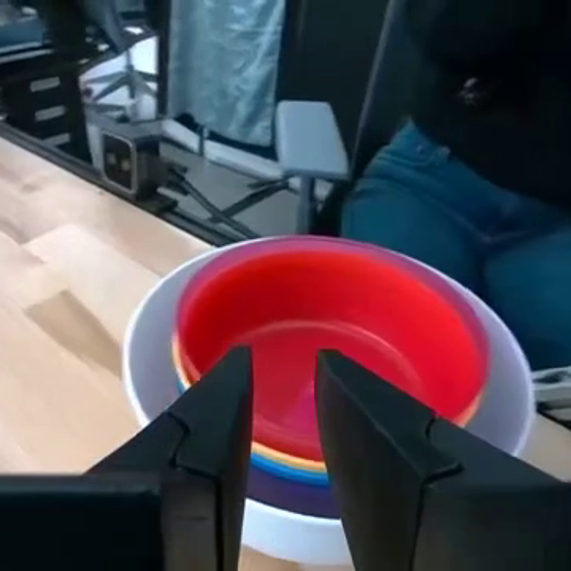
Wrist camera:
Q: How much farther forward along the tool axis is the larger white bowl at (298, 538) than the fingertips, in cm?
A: 2.7 centimeters
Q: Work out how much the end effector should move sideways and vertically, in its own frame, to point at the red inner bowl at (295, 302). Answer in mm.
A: right: 16 millimeters, down: 37 millimeters
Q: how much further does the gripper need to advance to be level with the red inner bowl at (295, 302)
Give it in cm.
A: 14.3 centimeters
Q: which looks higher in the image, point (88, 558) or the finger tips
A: the finger tips
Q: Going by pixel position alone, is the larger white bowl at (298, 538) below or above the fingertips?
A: below
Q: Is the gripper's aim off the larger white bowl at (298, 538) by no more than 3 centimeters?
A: no
